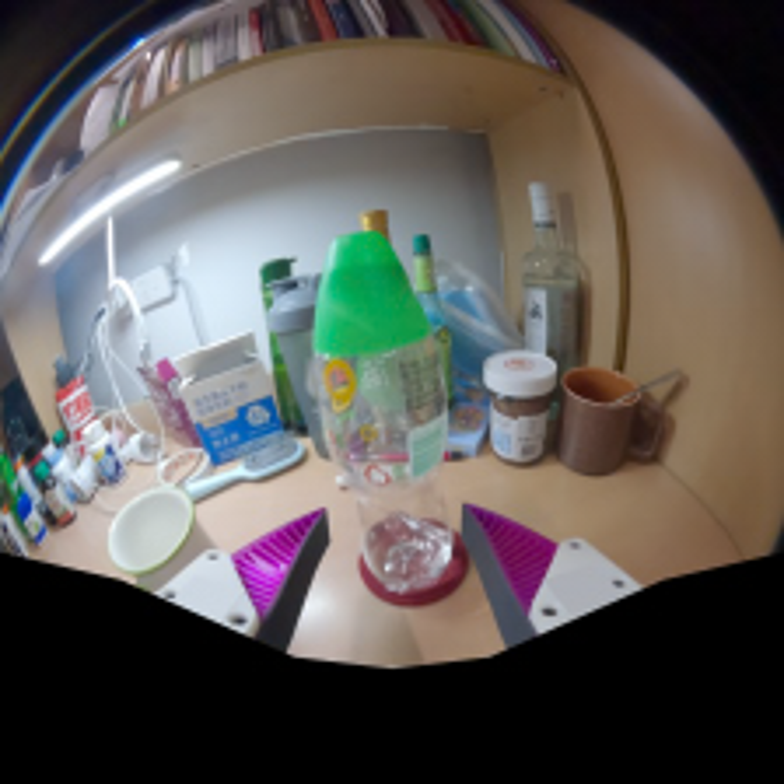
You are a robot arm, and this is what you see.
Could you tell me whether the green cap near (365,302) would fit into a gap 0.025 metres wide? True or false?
false

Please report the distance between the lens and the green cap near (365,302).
121 millimetres

